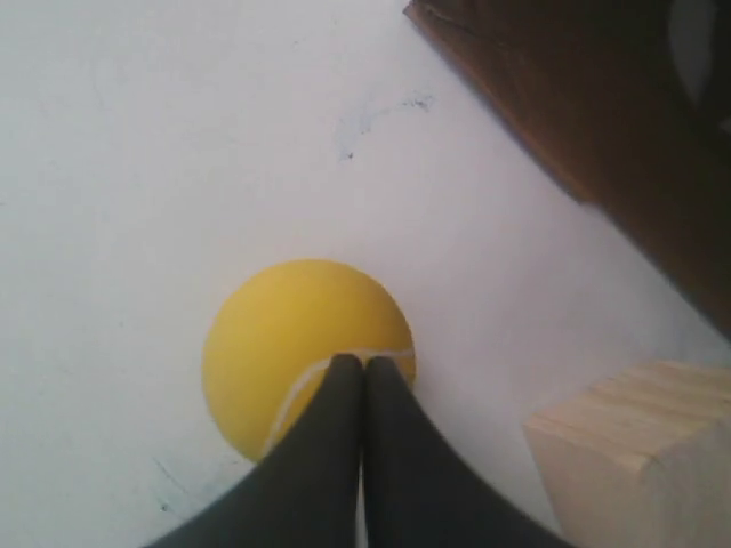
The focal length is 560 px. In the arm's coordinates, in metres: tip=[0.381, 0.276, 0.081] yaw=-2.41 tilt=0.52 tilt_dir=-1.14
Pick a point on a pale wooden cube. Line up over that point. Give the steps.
Pale wooden cube: pixel (633, 453)
Where the gripper would land: (322, 373)
Offset right in the picture ≈ 0.077 m
Offset up in the picture ≈ -0.016 m
Picture right, in the arm's axes = (cos(yaw), sin(yaw)) = (cos(-2.41), sin(-2.41)) = (-0.744, -0.668)
Picture up, in the arm's axes = (-sin(yaw), cos(yaw)) = (0.668, -0.744)
Move = offset right × picture right + offset up × picture up = 0.077 × (-0.744, -0.668) + (-0.016) × (0.668, -0.744) = (-0.068, -0.040) m
Target = tip + move = (0.381, 0.276) + (-0.068, -0.040) = (0.313, 0.236) m
Distance to move = √((-0.068)² + (-0.040)²) = 0.079 m
Already lined up (within 0.02 m)? 0.079 ≥ 0.02, so no
